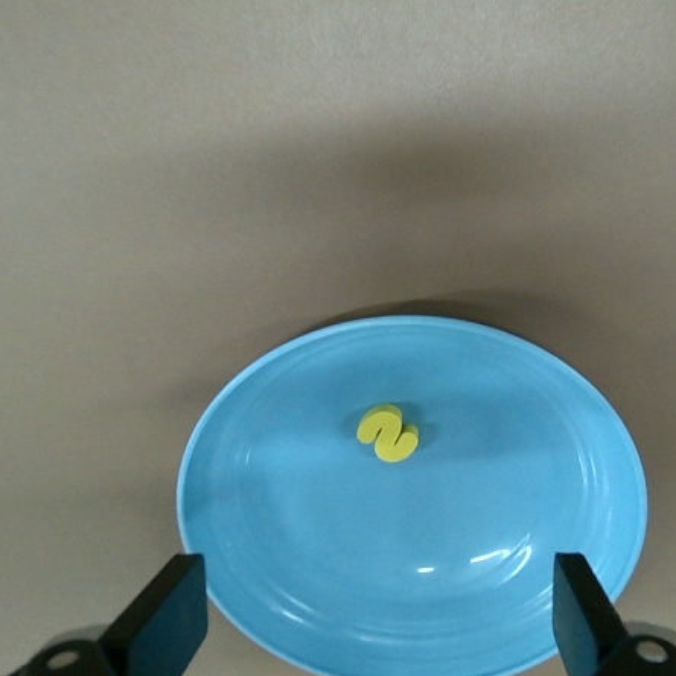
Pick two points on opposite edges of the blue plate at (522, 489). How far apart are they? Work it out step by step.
Real size ≈ 19.4 cm
Edges: (177, 503), (647, 503)
Size in the image = 647 − 177 = 470 px
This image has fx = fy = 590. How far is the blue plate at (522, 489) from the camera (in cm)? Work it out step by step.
Depth = focal length × real size / size in the image = 590 × 19.4 / 470 = 24.4 cm
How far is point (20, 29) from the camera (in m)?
0.198
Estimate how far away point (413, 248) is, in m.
0.225
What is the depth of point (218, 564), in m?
0.262
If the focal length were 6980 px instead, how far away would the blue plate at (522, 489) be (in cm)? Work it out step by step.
Depth = focal length × real size / size in the image = 6980 × 19.4 / 470 = 288.1 cm
